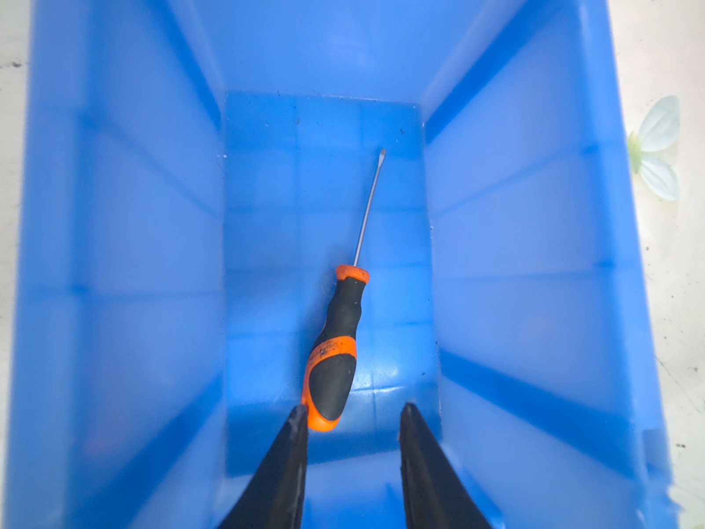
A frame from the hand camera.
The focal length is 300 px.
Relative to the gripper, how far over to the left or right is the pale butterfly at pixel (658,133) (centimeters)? From here, 25.3 centimeters right.
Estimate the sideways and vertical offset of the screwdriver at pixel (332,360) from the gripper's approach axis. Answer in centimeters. It's 1.2 centimeters left and 2.8 centimeters down.
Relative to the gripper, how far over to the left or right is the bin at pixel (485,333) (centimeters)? From here, 6.5 centimeters right.
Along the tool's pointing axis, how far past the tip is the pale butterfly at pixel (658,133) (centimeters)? About 19.7 centimeters along the axis.
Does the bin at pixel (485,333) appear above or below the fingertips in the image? The bin at pixel (485,333) appears above the fingertips in the image.
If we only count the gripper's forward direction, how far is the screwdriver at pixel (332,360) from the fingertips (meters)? It's 0.056 meters.
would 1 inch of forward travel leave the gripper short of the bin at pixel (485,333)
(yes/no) yes
